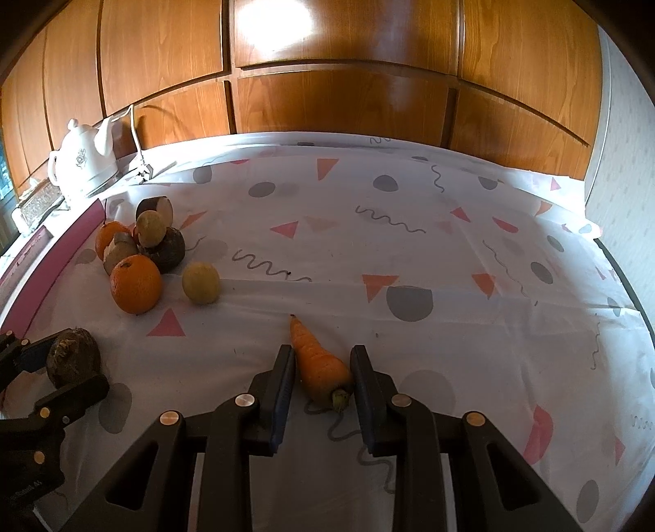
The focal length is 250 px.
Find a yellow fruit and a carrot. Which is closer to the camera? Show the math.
Yellow fruit: pixel (201, 281), depth ≈ 14.0 cm
Carrot: pixel (326, 379), depth ≈ 9.9 cm
Compare the depths: 9.9 < 14.0
Answer: carrot
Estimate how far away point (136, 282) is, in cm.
12.6
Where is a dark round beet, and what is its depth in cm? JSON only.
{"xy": [167, 253], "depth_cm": 16.1}
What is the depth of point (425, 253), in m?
0.19
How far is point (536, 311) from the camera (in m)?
0.14
